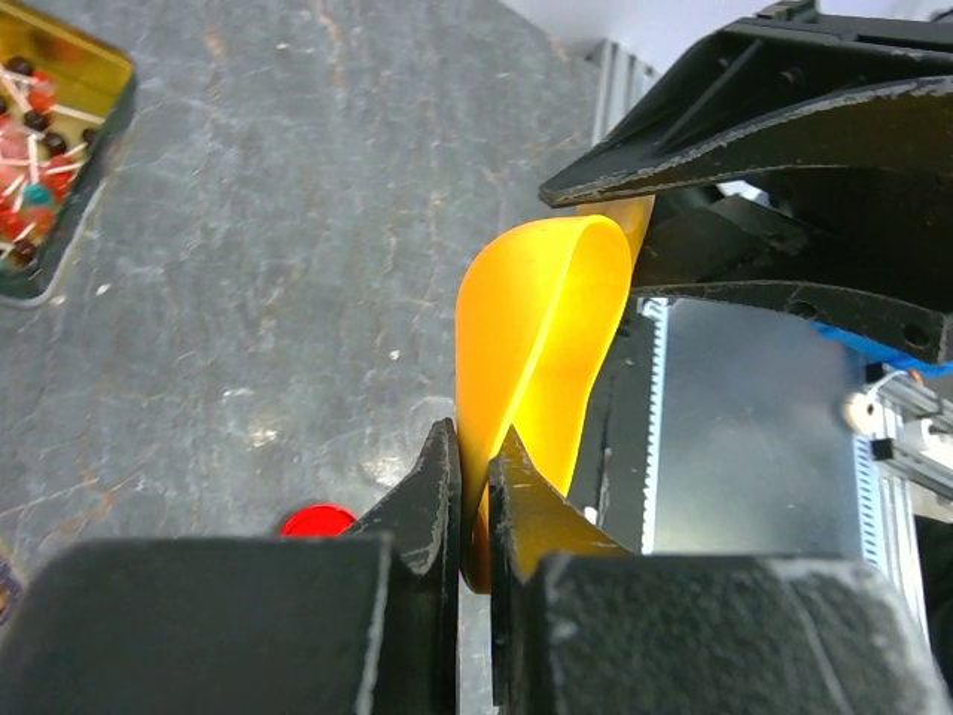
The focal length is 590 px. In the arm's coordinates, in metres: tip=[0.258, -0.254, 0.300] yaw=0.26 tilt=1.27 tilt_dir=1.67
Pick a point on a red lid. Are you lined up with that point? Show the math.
Red lid: pixel (319, 520)
Spot straight below the gripper: (285, 521)
Gap right in the picture ≈ 0.023 m
Gap up in the picture ≈ 0.001 m
Picture right, in the arm's axes = (cos(yaw), sin(yaw)) = (cos(0.26), sin(0.26)) = (0.966, 0.257)
Picture up, in the arm's axes = (-sin(yaw), cos(yaw)) = (-0.257, 0.966)
Move = gap right × picture right + gap up × picture up = 0.023 × (0.966, 0.257) + 0.001 × (-0.257, 0.966) = (0.022, 0.007) m
New position = tip + move = (0.258, -0.254) + (0.022, 0.007) = (0.280, -0.247) m
Length of the move = √(0.022² + 0.007²) = 0.023 m
Lined up (within 0.02 m)? 0.023 ≥ 0.02, so no
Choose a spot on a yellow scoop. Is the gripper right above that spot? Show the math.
Yellow scoop: pixel (544, 294)
Spot straight below the gripper: (285, 521)
Gap right in the picture ≈ 0.006 m
Gap up in the picture ≈ 0.030 m
Picture right, in the arm's axes = (cos(yaw), sin(yaw)) = (cos(0.26), sin(0.26)) = (0.966, 0.257)
Picture up, in the arm's axes = (-sin(yaw), cos(yaw)) = (-0.257, 0.966)
Move = gap right × picture right + gap up × picture up = 0.006 × (0.966, 0.257) + 0.030 × (-0.257, 0.966) = (-0.002, 0.031) m
New position = tip + move = (0.258, -0.254) + (-0.002, 0.031) = (0.256, -0.223) m
Length of the move = √((-0.002)² + 0.031²) = 0.031 m
Lined up (within 0.02 m)? 0.031 ≥ 0.02, so no
